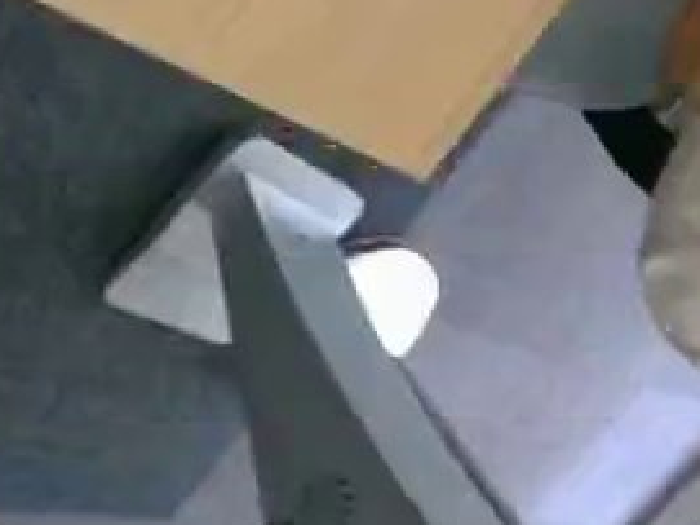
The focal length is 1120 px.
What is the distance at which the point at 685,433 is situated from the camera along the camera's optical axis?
3.234m

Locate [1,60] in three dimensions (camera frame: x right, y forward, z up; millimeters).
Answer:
(-403, 1355, 233)

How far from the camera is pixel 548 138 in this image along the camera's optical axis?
2004mm

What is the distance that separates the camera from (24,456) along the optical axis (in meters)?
1.829

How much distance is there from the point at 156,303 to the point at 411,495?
59.1cm

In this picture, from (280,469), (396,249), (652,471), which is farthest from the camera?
(652,471)

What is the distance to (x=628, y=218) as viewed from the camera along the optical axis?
7.574 ft

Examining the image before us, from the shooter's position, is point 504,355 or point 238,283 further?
point 504,355

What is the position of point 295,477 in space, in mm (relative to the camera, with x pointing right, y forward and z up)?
(-65, 1387, -268)

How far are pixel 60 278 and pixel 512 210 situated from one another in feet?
2.832

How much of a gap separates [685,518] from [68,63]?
2815mm

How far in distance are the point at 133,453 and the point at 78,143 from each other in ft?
2.256

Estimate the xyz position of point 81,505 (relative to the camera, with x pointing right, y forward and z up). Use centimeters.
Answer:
(-47.0, 198.8, -43.0)

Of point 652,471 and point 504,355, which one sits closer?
point 504,355

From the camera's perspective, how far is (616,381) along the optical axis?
278.3 centimetres

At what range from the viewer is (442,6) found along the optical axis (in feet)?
1.906

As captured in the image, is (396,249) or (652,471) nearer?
(396,249)

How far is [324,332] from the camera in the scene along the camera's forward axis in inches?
57.82

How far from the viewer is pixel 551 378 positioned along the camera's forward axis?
260.4cm

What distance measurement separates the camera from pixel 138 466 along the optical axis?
1996 millimetres

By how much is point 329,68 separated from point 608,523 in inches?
122.02

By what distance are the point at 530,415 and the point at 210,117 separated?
1401 millimetres

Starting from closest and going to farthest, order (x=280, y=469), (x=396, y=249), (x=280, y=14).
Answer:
(x=280, y=14) → (x=280, y=469) → (x=396, y=249)
